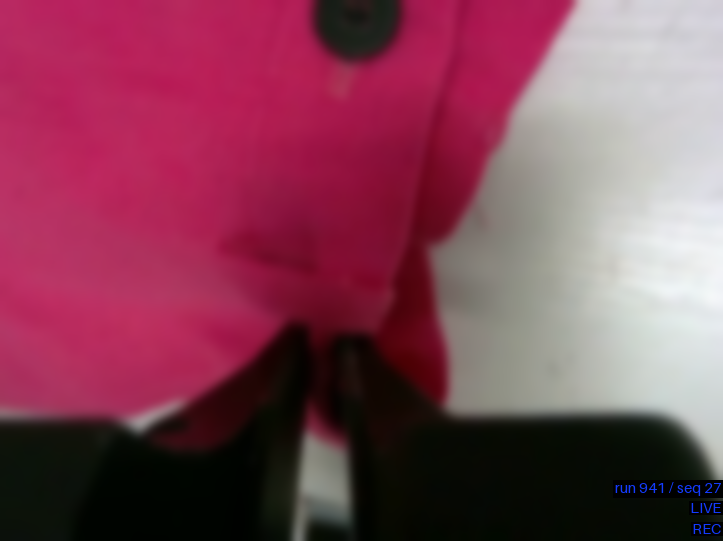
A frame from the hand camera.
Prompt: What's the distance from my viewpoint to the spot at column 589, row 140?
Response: 13.5 cm

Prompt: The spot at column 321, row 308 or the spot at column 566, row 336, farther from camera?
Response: the spot at column 566, row 336

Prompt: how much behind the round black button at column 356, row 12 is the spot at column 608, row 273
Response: 3.0 cm

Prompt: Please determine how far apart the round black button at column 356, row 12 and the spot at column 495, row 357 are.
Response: 11.0 cm

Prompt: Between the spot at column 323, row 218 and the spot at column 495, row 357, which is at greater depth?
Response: the spot at column 495, row 357

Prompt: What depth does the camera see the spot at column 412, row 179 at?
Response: 12.4 cm

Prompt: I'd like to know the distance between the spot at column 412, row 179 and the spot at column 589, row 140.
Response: 4.9 cm

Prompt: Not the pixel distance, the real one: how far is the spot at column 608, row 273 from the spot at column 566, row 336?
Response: 2.4 cm

